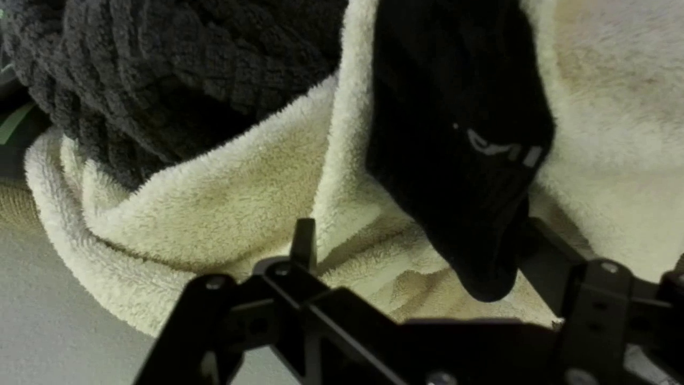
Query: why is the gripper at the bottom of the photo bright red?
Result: it's not red, it's black
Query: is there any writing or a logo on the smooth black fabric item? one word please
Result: yes
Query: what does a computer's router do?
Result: passes data between networks
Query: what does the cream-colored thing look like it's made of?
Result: it looks like a soft, fluffy fabric.
Query: please estimate depth for the spot at pixel (259, 34)
(in centimeters) Leave out the unit.
Result: 19.0
Query: am i right that the cream towel seen at (230, 209) is further from camera than the spot at pixel (37, 241)
Return a boolean.
Result: false
